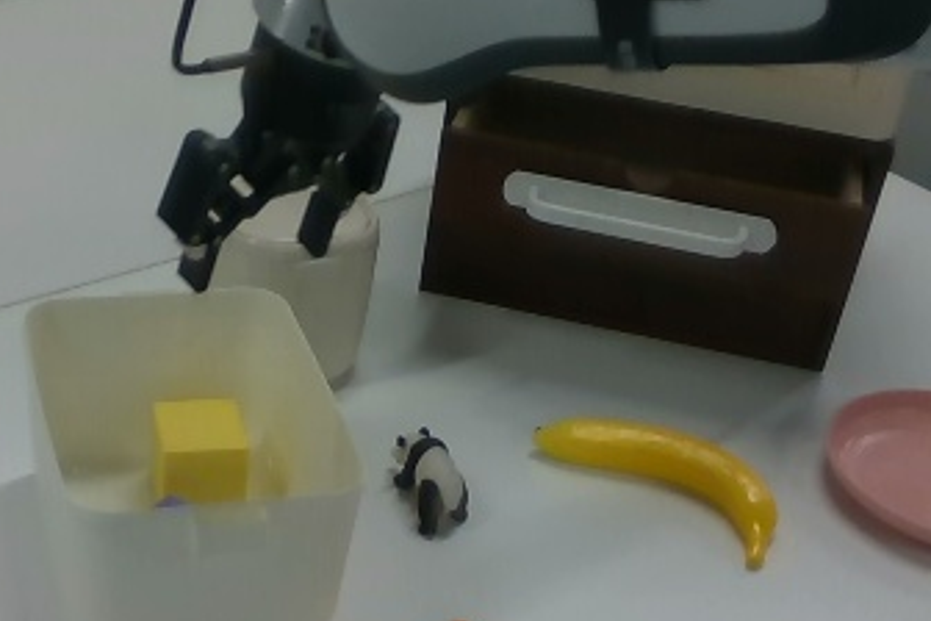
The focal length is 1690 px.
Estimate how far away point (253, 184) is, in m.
0.92
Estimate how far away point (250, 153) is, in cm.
90.0
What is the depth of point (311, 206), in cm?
100.4
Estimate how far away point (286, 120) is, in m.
0.88
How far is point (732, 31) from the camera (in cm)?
64.0
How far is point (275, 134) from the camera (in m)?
0.90
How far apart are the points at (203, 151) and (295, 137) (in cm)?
4.8
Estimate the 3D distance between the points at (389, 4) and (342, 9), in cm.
2.6
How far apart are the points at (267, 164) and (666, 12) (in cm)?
31.0
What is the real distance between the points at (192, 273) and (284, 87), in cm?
12.9
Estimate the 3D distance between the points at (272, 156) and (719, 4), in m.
0.33
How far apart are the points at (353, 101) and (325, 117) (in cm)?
1.7
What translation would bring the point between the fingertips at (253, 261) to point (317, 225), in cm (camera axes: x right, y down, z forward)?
3.7, -2.2, 1.4
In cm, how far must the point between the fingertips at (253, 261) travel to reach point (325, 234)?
4.7
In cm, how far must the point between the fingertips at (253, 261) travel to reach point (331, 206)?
5.6
